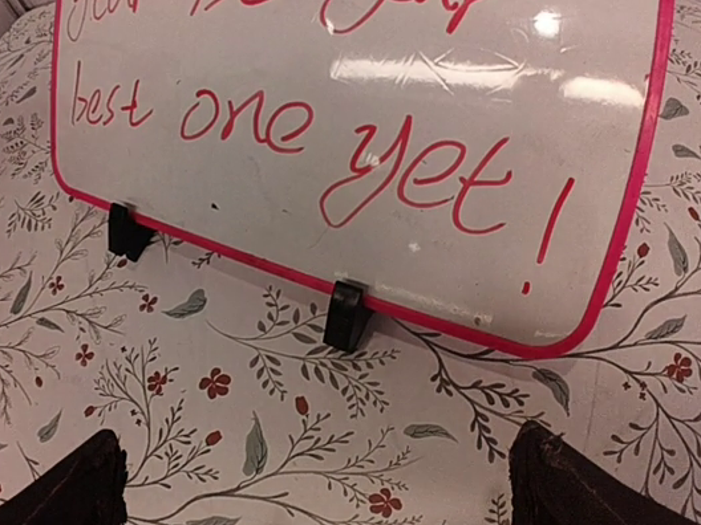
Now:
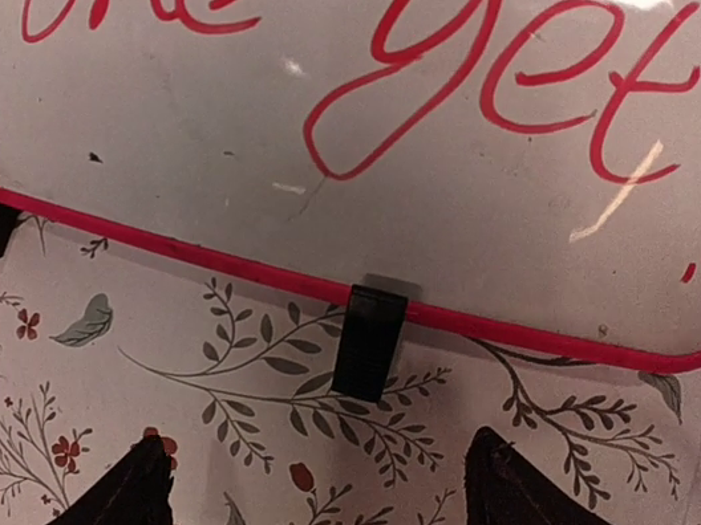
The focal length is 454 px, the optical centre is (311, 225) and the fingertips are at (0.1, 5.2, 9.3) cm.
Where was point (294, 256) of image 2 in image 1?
[311, 267]
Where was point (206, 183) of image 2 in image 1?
[271, 225]
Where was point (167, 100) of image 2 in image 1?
[257, 181]
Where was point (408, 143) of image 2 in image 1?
[365, 211]
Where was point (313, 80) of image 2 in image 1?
[325, 178]
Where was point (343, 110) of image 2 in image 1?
[337, 194]
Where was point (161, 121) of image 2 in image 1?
[252, 191]
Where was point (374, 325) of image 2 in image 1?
[345, 306]
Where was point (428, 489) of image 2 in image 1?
[376, 424]
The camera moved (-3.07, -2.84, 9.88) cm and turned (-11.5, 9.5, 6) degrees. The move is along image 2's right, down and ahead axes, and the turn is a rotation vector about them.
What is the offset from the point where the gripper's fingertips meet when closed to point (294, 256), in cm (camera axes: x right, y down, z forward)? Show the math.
Match in image 1: (311, 267)
Lens distortion: small
Corrected for the turn = (311, 267) rotated by (11.5, -9.5, -6) degrees = (235, 179)
Parallax in y = 179 − 256 = -77 px
Pixels from centre = 179 − 225 = -46 px
Depth = (focal length × move down − pixels from centre × move ahead) ÷ parallax = (454 × (-2.84) − (-46) × 9.88) ÷ (-77) = (-1289.36 − (-454.48)) ÷ (-77) = -834.88 ÷ (-77) = 10.8 cm
Right of the camera = (x − centre x) × depth ÷ focal length = (294 − 311) × 10.8 ÷ 454 = -0.4 cm
Down from the camera = (y − centre y) × depth ÷ focal length = (256 − 225) × 10.8 ÷ 454 = 0.7 cm
Offset = (right, down, depth) − fingertips = (-0.4, 0.7, 10.8) − (0.1, 5.2, 9.3) = (-0.5, -4.5, 1.5) cm
Between the fingers? no
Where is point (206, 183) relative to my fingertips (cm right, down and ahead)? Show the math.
Match in image 1: (271, 225)
Lens distortion: small
Corrected for the turn = (271, 225) rotated by (11.5, -9.5, -6) degrees = (187, 140)
Parallax in y = 140 − 183 = -43 px
Pixels from centre = 140 − 225 = -85 px
Depth = (focal length × move down − pixels from centre × move ahead) ÷ parallax = (454 × (-2.84) − (-85) × 9.88) ÷ (-43) = (-1289.36 − (-839.8)) ÷ (-43) = -449.56 ÷ (-43) = 10.5 cm
Right of the camera = (x − centre x) × depth ÷ focal length = (206 − 311) × 10.5 ÷ 454 = -2.4 cm
Down from the camera = (y − centre y) × depth ÷ focal length = (183 − 225) × 10.5 ÷ 454 = -1.0 cm
Offset = (right, down, depth) − fingertips = (-2.4, -1.0, 10.5) − (0.1, 5.2, 9.3) = (-2.5, -6.2, 1.2) cm
Between the fingers? no
